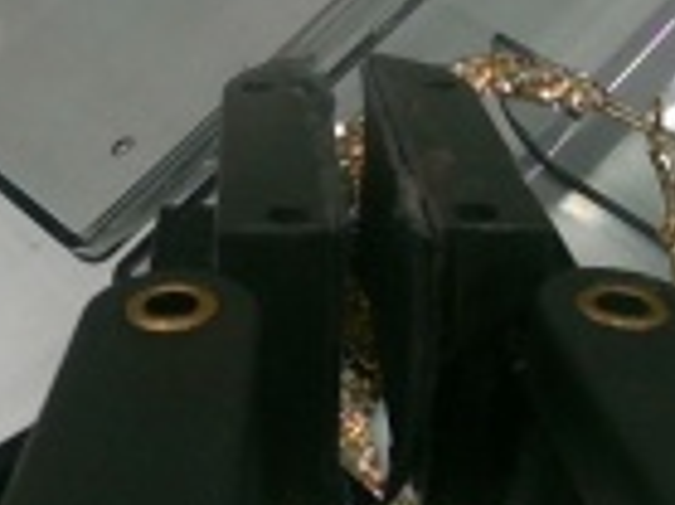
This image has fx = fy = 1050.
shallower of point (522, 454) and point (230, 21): point (522, 454)
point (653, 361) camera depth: 72 millimeters
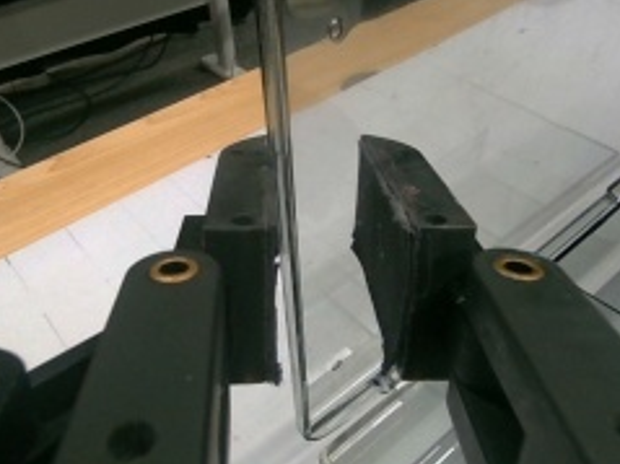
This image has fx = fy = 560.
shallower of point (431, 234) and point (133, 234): point (431, 234)
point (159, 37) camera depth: 2017 millimeters
